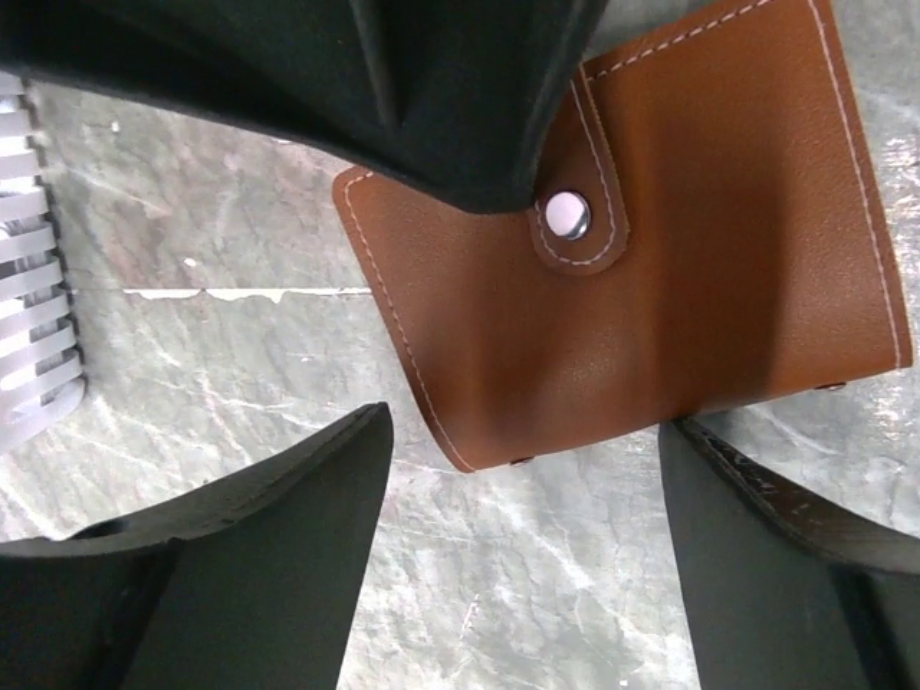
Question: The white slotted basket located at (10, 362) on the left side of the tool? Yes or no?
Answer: Yes.

